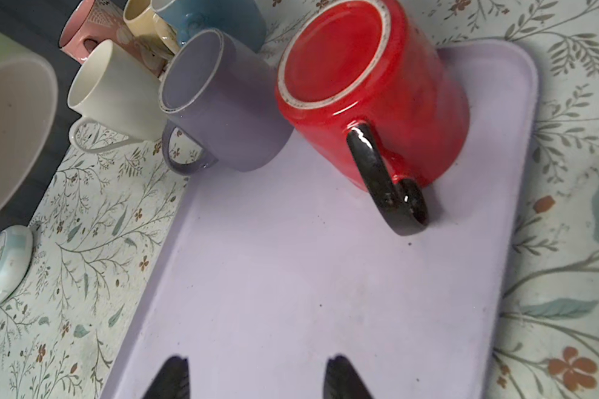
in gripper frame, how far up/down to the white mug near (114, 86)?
0.053 metres down
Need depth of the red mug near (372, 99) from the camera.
Roughly 0.193 metres
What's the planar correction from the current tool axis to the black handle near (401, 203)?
0.073 metres right, 0.026 metres down
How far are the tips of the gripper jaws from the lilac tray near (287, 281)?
Roughly 0.188 metres
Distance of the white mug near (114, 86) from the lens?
Roughly 0.425 metres
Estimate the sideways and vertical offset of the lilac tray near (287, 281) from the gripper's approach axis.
0.024 metres right, 0.115 metres down
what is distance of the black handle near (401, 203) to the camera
Roughly 0.200 metres
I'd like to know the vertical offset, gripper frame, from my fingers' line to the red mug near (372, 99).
0.019 metres up
